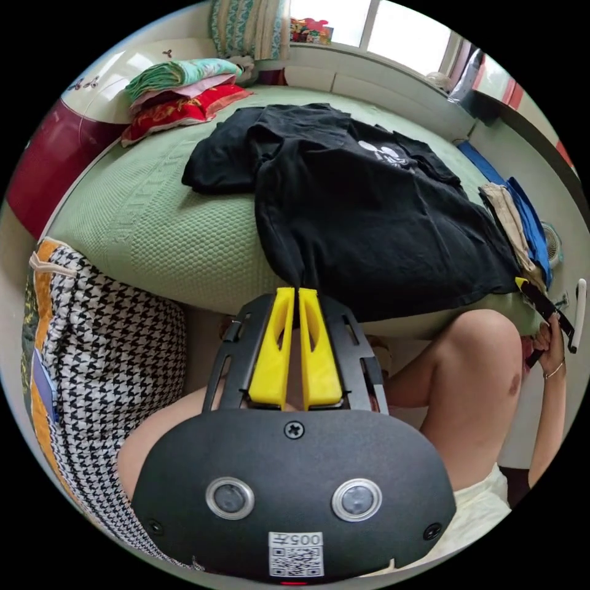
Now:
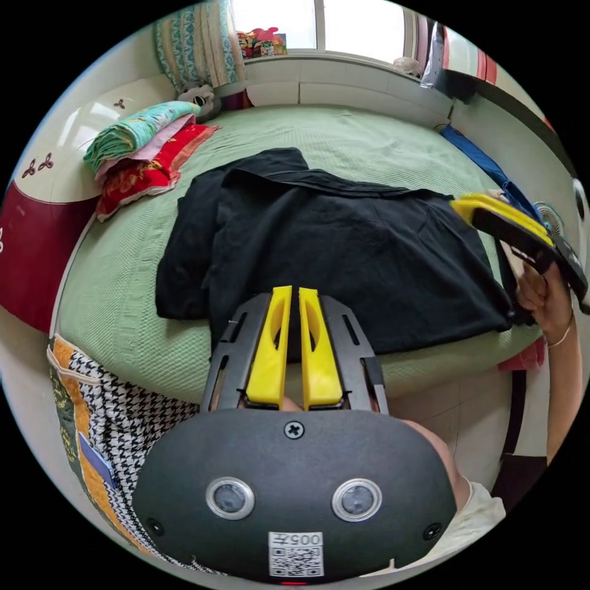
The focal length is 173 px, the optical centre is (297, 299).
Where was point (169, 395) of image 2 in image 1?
[157, 286]
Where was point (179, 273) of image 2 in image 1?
[217, 152]
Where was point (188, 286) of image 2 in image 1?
[224, 164]
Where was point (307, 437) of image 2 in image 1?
on the gripper
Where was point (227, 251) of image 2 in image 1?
[271, 145]
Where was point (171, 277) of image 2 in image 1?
[209, 153]
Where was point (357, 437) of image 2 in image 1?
on the gripper
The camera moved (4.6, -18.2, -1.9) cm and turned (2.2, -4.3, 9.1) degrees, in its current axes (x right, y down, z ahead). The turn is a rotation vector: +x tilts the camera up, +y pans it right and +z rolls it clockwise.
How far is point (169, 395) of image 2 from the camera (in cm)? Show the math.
Match in image 1: (157, 286)
Lens distortion: too large to triangulate
Depth by eye ≈ 26.6 cm
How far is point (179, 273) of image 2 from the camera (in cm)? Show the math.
Match in image 1: (217, 152)
Lens distortion: too large to triangulate
Depth by eye ≈ 26.2 cm
